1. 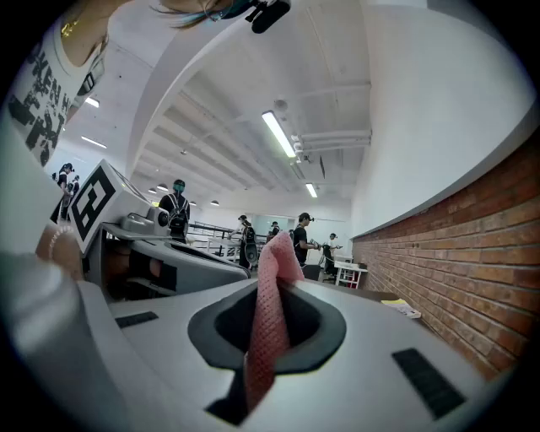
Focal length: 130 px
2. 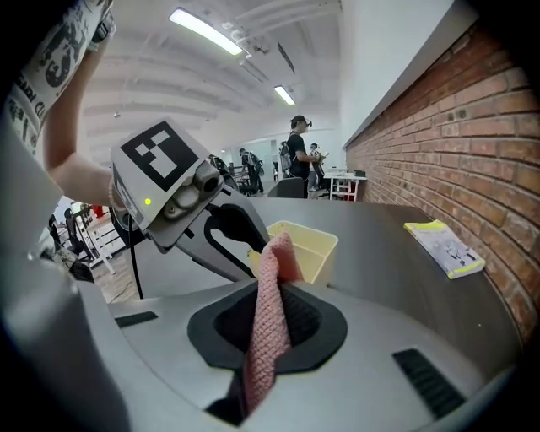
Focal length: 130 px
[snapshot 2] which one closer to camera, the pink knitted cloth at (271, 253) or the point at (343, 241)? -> the pink knitted cloth at (271, 253)
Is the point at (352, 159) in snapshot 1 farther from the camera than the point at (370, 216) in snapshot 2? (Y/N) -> Y
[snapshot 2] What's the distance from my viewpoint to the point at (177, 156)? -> ~9 cm
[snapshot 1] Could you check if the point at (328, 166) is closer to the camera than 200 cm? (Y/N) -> N
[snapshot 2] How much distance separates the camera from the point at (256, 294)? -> ~8 cm
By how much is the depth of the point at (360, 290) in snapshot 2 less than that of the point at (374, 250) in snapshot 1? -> 155 cm
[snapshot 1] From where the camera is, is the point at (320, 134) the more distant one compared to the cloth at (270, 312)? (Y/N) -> Y
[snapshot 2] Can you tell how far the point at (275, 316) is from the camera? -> ~7 cm
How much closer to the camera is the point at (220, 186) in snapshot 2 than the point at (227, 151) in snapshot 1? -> 365 cm
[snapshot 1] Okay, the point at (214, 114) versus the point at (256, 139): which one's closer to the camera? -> the point at (214, 114)
